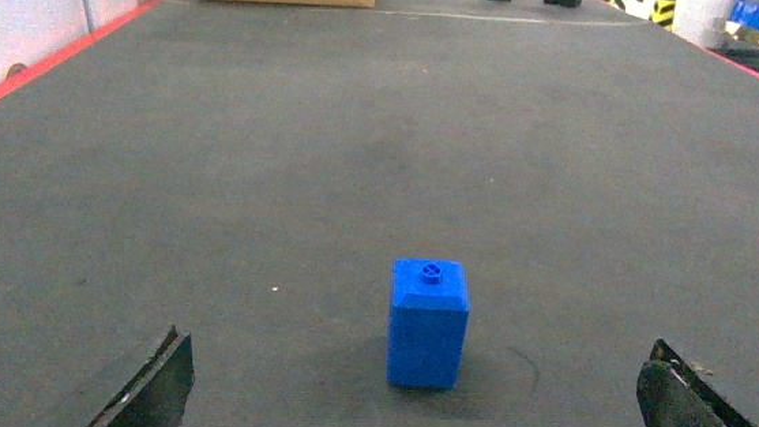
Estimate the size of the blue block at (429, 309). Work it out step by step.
Actual size ≈ 8.3 cm
Edge pixels: (421, 386), (435, 259)
Size in pixels = √((435 - 421)² + (386 - 259)²) = 128 px
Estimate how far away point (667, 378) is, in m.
0.10
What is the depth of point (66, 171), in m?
0.59
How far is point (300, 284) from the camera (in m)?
0.43
